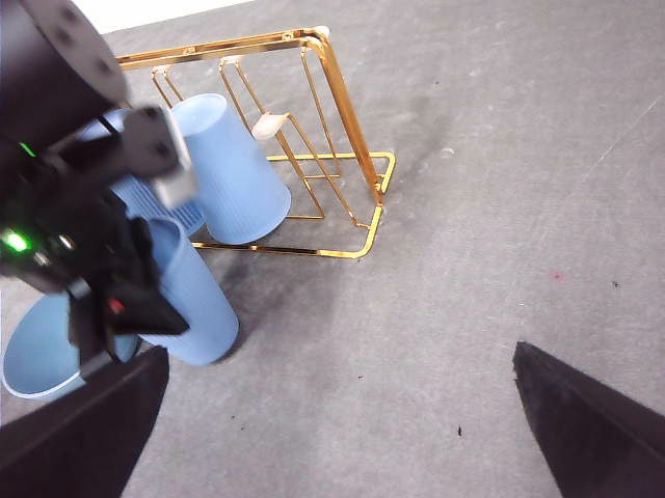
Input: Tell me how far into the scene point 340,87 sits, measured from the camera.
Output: Roughly 34.4 centimeters
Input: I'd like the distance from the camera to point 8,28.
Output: Roughly 18.2 centimeters
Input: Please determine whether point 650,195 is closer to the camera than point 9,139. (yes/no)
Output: No
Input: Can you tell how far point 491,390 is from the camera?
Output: Roughly 31.1 centimeters
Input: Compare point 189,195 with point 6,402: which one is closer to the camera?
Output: Point 189,195
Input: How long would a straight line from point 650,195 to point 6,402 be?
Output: Roughly 59.6 centimeters
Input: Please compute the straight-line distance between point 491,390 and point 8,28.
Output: Roughly 31.9 centimeters
